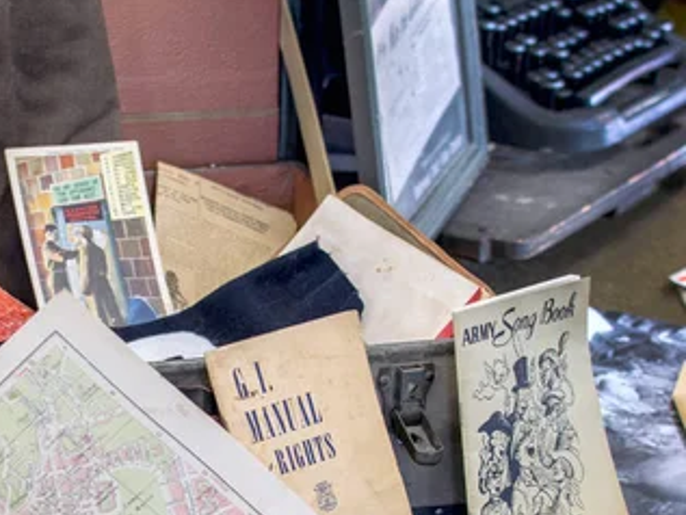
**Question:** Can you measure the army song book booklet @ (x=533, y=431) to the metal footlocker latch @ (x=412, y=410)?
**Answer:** 0.07 meters

